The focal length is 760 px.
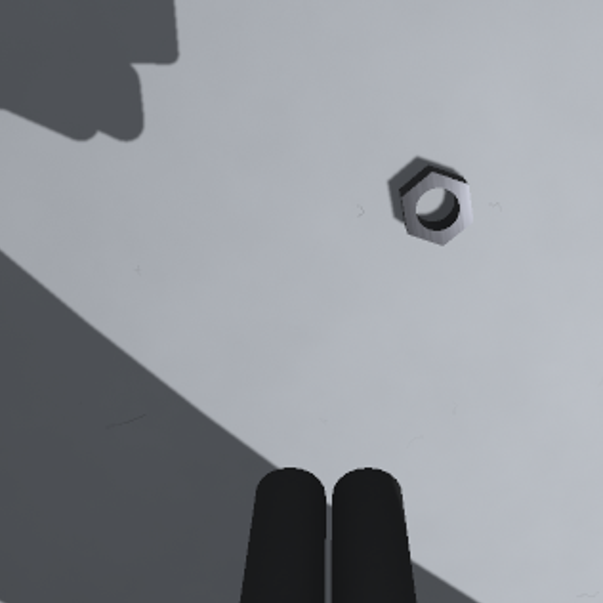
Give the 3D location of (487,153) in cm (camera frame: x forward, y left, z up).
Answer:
(29.4, -7.3, 5.7)

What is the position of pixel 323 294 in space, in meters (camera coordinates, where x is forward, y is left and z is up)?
(0.318, -0.009, 0.003)

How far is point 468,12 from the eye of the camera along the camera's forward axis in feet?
0.904

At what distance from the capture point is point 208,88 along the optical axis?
28.9cm

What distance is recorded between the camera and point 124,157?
300mm

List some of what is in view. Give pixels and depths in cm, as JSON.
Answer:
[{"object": "nut", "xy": [445, 224], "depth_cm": 29.7}]

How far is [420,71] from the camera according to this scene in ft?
0.931

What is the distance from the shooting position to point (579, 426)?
336 millimetres

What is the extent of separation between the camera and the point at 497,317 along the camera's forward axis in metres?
0.319

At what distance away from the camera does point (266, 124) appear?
0.293 meters

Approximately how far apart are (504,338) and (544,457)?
0.064 meters

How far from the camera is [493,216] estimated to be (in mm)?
303
